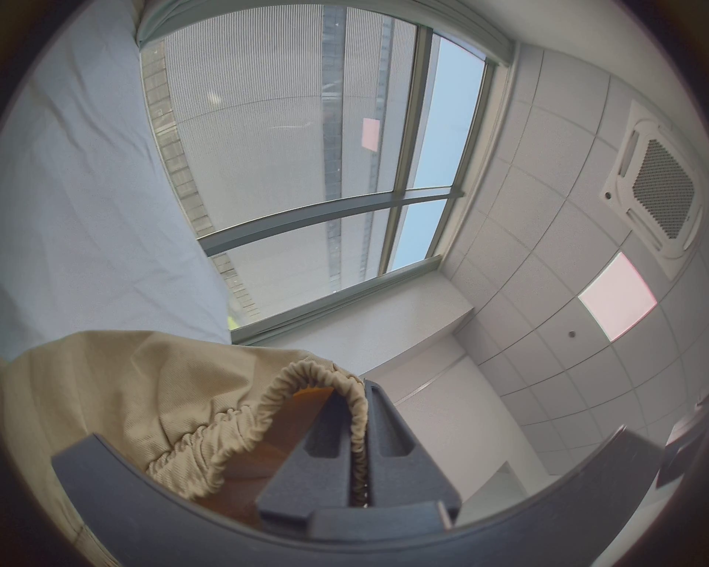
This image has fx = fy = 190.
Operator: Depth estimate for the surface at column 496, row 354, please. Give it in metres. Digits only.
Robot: 2.29
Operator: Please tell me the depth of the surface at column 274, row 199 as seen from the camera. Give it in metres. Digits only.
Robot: 1.23
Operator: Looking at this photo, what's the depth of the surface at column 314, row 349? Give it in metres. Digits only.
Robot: 1.90
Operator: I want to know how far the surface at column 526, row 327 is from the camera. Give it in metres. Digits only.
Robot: 1.78
